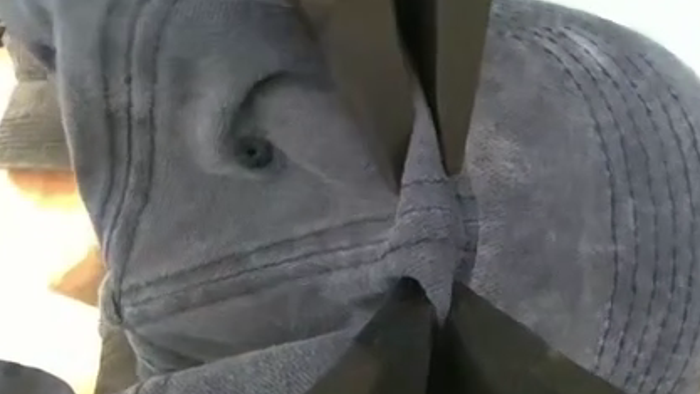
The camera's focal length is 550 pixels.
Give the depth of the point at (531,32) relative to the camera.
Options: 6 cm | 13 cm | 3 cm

13 cm

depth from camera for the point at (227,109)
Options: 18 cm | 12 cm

12 cm

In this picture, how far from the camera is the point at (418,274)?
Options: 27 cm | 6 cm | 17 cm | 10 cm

10 cm

